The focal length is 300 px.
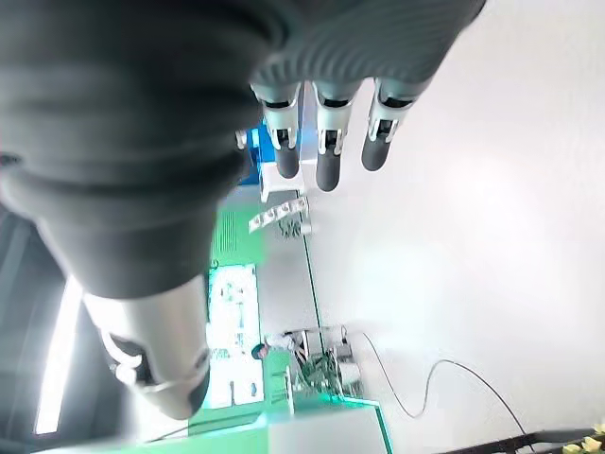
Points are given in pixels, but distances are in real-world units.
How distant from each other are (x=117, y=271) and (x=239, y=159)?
3.5cm

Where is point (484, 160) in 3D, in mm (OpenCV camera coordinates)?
(646, -268, 989)

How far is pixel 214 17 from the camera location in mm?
51

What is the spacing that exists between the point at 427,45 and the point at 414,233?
1547 millimetres

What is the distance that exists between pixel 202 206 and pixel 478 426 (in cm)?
150.6

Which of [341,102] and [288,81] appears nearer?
[288,81]

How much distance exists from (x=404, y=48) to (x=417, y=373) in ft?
6.093

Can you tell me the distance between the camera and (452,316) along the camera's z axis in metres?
1.263

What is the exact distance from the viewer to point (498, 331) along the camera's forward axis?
1010mm

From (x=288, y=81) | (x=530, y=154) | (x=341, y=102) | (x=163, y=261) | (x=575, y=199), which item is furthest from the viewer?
(x=530, y=154)

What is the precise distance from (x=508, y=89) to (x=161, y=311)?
1127 millimetres

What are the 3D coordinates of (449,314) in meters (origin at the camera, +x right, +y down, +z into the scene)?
(0.686, 0.310, 1.279)

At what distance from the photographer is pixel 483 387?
1.110m

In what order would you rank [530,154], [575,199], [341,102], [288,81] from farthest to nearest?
[530,154] → [575,199] → [341,102] → [288,81]

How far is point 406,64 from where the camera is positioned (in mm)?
83

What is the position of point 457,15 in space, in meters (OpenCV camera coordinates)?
(0.040, -0.054, 0.071)

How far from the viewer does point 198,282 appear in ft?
0.244

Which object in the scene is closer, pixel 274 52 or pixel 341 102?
pixel 274 52

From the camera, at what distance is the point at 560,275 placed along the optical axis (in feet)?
2.540

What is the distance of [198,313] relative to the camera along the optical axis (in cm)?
7.8

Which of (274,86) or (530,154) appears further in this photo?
(530,154)

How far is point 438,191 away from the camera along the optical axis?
126.4 cm
